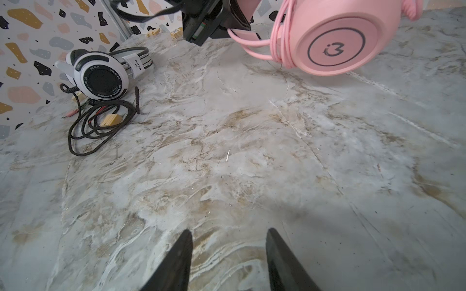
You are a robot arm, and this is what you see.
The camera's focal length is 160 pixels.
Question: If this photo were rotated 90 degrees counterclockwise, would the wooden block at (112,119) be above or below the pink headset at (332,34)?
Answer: below

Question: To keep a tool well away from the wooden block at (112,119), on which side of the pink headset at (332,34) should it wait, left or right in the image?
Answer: right

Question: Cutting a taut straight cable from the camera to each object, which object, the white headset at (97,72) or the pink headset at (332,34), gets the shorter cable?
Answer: the pink headset

